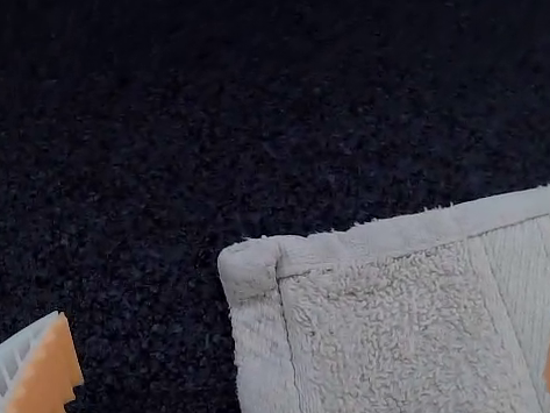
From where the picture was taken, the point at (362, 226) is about 14.9 centimeters away.
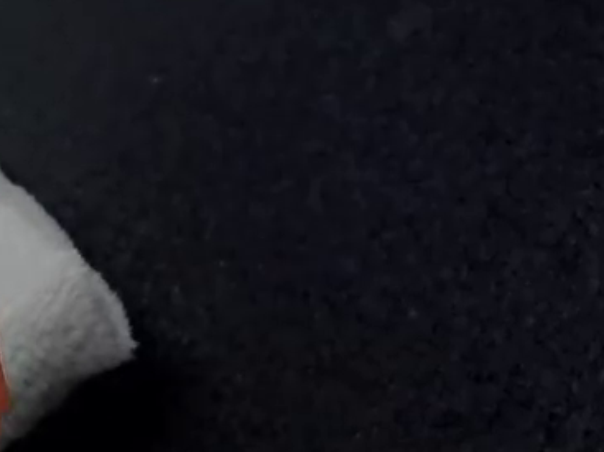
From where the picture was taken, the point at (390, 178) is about 22.7 centimeters away.
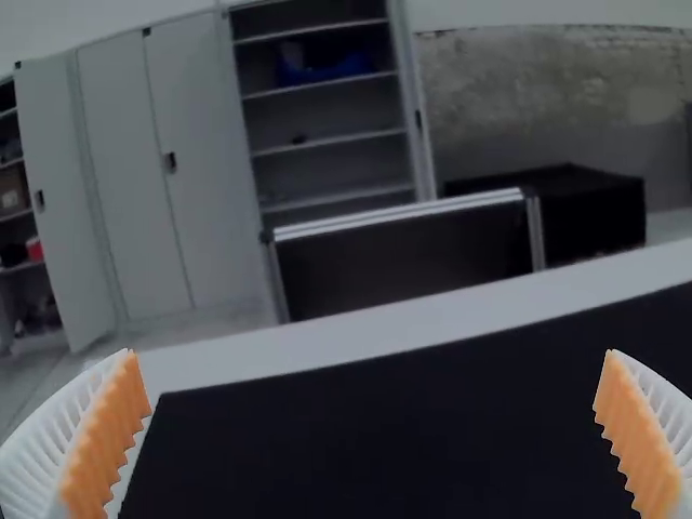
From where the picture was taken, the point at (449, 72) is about 402.7 centimeters away.
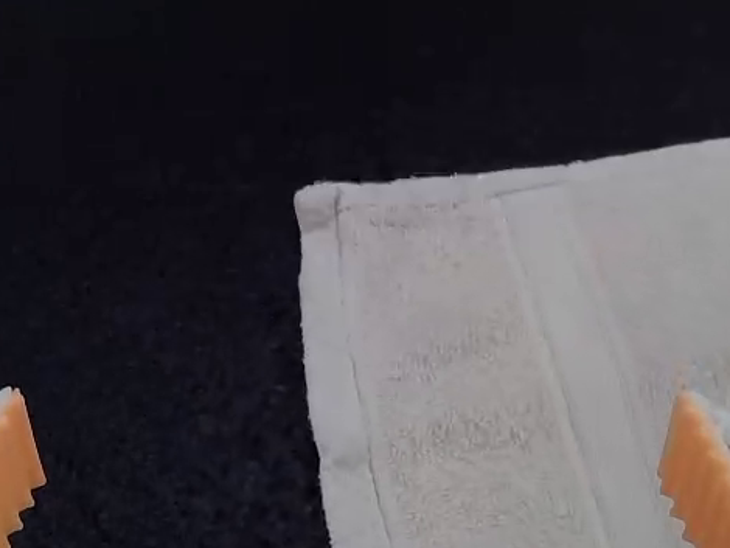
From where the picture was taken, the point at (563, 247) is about 25.2 centimeters away.
